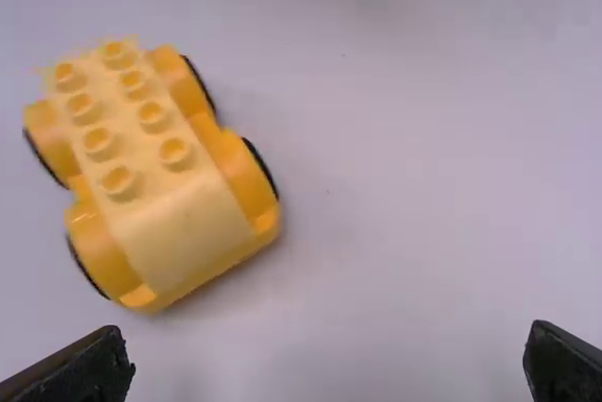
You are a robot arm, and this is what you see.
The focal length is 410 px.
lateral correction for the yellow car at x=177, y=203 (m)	0.041 left
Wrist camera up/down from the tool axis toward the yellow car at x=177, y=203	up
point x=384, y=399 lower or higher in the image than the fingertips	lower
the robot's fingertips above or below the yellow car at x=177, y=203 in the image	below
